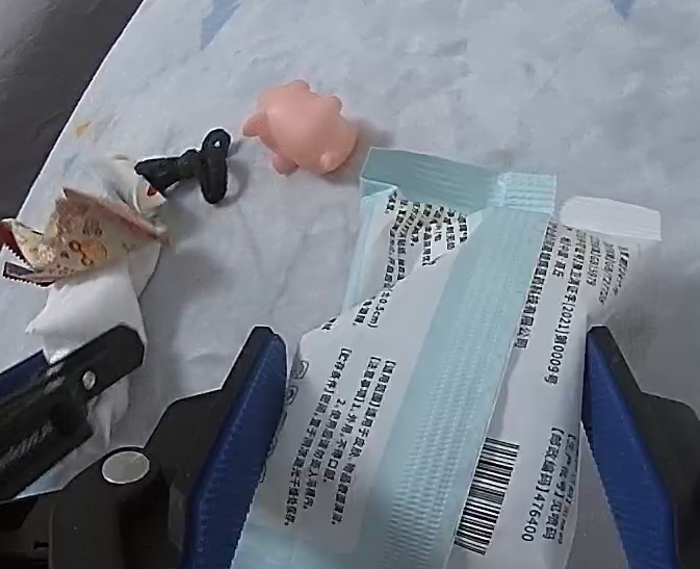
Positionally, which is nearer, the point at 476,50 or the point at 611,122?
the point at 611,122

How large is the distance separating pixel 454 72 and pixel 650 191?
0.341 feet

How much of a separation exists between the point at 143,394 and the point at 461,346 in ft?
0.60

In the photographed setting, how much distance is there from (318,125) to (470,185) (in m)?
0.12

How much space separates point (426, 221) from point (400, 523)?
0.06 m

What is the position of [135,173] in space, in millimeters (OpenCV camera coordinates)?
(-105, -51, 297)

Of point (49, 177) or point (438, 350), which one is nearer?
point (438, 350)

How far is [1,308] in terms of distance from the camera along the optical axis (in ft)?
1.15

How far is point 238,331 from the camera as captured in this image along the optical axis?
24.6 cm

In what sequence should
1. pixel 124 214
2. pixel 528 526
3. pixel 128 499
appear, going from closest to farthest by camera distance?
pixel 128 499 < pixel 528 526 < pixel 124 214

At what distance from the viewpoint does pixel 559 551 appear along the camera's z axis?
9.6 centimetres

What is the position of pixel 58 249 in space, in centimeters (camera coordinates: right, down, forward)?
(-13.2, -1.2, 26.8)

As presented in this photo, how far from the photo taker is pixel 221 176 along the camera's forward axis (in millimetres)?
285

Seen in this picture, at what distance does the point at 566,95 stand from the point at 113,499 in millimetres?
204

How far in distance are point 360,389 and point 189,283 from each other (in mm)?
180

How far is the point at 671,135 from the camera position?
0.618ft

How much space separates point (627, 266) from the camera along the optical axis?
133mm

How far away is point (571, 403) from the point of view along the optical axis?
106 millimetres

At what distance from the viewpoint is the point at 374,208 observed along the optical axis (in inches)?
5.41

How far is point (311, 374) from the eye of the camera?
11.2 centimetres

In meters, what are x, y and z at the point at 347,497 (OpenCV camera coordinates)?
(-0.001, 0.035, 0.101)

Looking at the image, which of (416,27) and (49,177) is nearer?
(416,27)

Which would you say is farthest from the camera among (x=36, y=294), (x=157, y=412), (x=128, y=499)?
(x=36, y=294)
